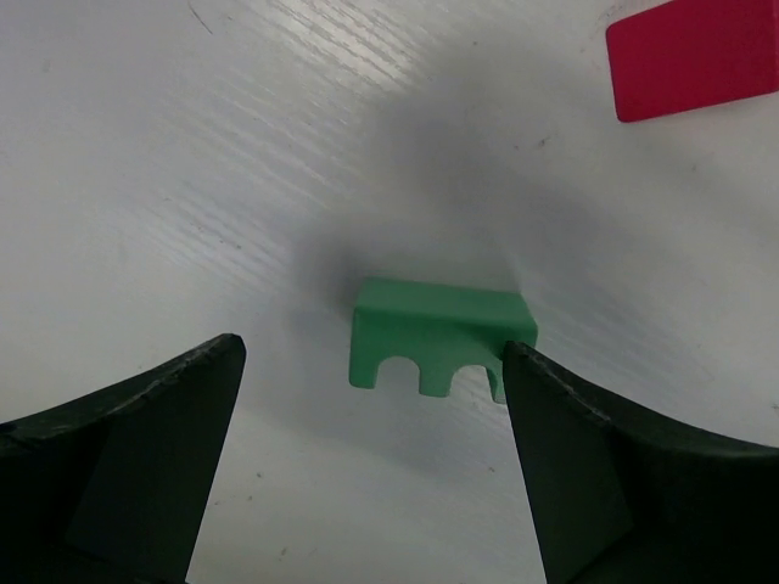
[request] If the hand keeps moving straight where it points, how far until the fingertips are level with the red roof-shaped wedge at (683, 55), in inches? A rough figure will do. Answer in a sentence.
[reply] The forward distance from the fingertips along the gripper's pointing direction to the red roof-shaped wedge at (683, 55) is 2 in.
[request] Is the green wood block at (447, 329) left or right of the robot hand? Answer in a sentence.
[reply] To line up with the green wood block at (447, 329), the gripper must shift right.
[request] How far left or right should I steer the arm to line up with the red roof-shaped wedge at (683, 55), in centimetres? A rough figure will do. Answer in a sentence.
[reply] Compared with the fingertips, the red roof-shaped wedge at (683, 55) sits off to the side by 9 cm right.
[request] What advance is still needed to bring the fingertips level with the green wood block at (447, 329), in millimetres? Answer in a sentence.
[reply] Only counting the approach direction, the green wood block at (447, 329) is forward of the fingertip plane by 7 mm.
